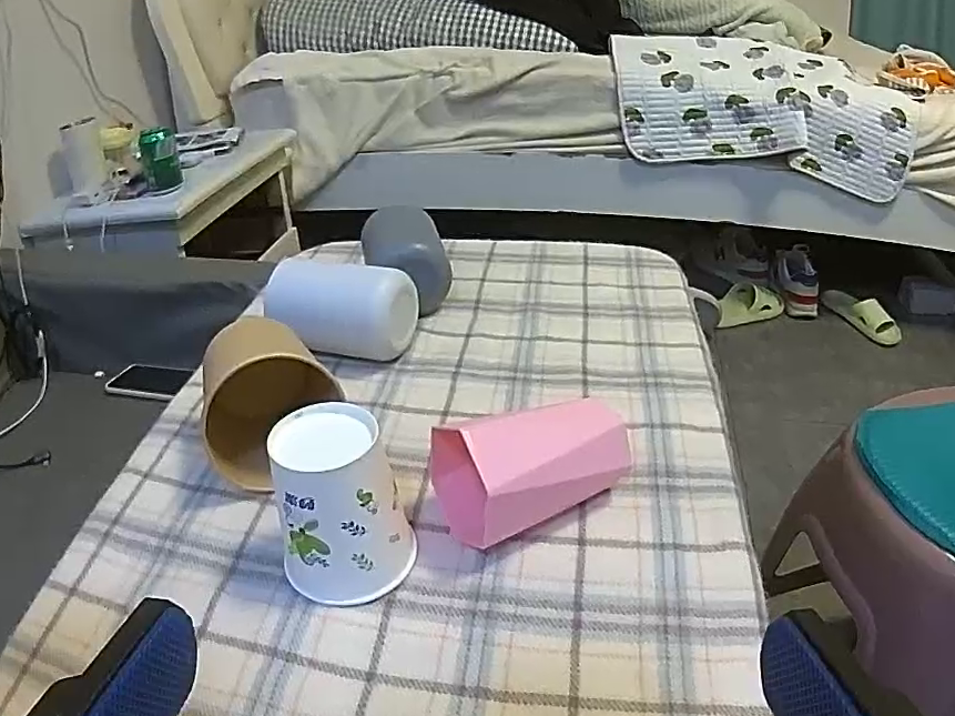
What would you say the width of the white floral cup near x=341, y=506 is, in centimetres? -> Looks like 5.7 cm.
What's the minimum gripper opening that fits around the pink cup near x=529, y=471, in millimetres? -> Approximately 58 mm.
